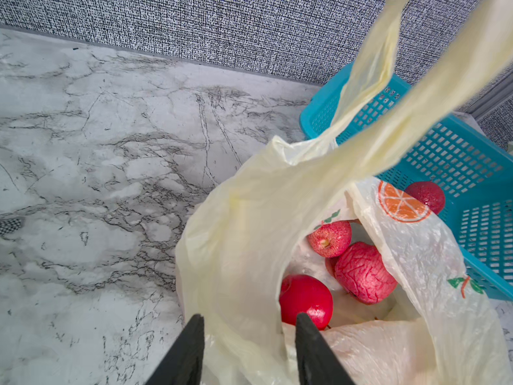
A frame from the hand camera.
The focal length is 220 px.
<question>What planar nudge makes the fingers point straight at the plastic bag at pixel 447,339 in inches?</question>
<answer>right: 7, down: 4</answer>
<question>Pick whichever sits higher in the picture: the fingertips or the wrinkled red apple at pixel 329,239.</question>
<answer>the wrinkled red apple at pixel 329,239</answer>
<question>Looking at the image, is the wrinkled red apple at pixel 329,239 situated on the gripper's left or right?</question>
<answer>right</answer>
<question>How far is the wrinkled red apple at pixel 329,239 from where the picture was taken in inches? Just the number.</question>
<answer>10</answer>
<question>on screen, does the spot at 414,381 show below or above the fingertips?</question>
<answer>below</answer>
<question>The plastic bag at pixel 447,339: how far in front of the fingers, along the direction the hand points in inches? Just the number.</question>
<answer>2</answer>
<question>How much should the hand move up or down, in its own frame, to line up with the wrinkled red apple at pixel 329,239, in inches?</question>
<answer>down: 3</answer>
